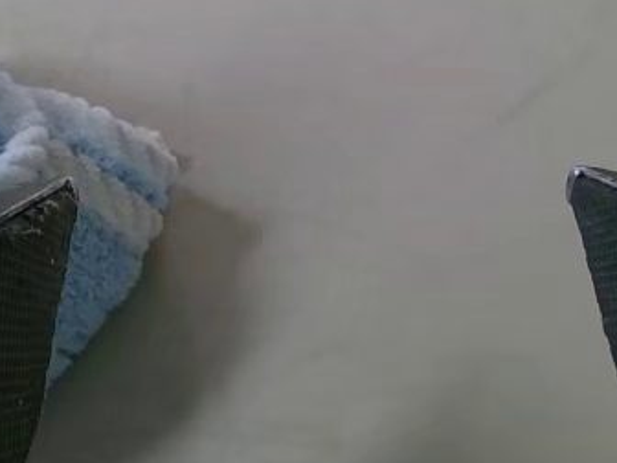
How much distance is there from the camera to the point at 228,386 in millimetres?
147

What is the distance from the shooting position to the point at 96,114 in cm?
15.1

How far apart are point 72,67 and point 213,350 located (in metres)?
0.128

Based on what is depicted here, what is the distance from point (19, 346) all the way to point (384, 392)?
7.5 centimetres

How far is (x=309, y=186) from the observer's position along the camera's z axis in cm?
17.4

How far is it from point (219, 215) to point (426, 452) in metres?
0.075

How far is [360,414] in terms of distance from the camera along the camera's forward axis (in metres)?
0.135

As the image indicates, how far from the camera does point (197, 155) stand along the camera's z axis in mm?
190

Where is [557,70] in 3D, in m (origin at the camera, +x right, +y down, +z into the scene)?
(0.061, -0.040, 0.180)

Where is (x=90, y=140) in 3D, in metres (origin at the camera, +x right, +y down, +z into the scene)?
(-0.045, -0.019, 0.146)

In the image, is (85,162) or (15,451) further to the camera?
(85,162)

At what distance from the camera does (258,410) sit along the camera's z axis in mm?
142

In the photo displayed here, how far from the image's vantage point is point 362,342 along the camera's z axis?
144mm

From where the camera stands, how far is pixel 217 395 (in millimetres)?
146

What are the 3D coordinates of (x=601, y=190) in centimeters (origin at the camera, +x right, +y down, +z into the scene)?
(3.8, -0.6, 9.6)

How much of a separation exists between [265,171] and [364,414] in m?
0.069

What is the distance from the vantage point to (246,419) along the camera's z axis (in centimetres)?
14.2

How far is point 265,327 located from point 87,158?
1.98 inches
